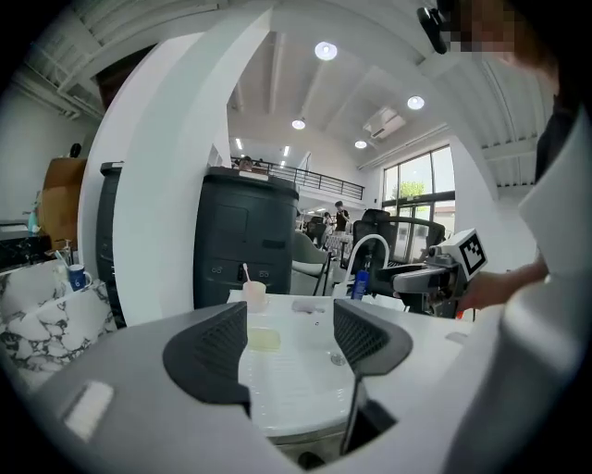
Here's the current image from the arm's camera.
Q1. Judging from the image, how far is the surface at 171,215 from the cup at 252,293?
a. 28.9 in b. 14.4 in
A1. b.

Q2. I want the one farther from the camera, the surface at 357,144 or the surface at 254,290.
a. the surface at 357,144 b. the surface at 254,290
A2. a.

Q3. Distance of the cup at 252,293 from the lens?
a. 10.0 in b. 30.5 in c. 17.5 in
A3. c.

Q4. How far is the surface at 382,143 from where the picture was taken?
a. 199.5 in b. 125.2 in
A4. a.

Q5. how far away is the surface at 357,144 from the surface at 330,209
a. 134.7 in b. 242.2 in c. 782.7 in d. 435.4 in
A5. a.

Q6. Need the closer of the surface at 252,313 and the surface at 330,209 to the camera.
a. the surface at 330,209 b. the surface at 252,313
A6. b.

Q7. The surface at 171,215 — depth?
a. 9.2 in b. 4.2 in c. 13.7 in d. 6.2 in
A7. c.

